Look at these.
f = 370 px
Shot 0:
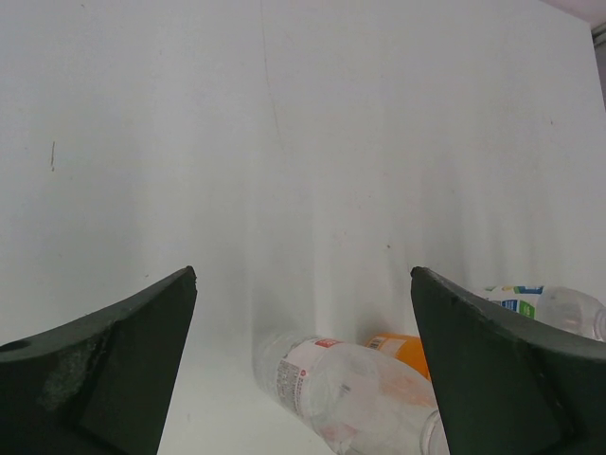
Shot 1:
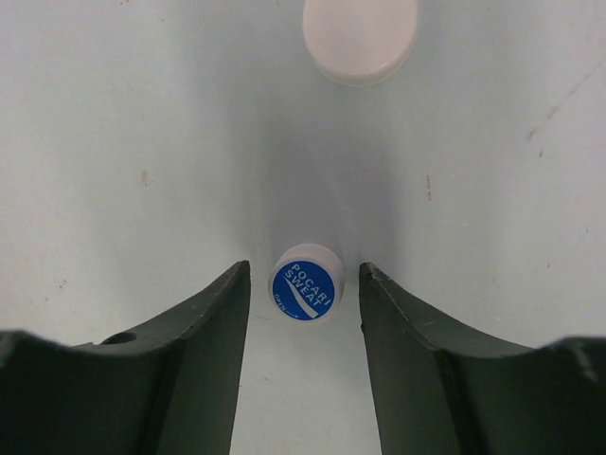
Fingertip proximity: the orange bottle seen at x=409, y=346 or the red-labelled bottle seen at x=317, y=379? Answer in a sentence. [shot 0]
The answer is the red-labelled bottle.
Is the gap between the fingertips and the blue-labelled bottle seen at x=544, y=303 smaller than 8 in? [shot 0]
no
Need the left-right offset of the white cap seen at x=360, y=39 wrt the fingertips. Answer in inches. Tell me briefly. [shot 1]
0.8 in right, roughly.
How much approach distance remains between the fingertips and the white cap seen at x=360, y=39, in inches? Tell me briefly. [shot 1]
2.1 in forward.
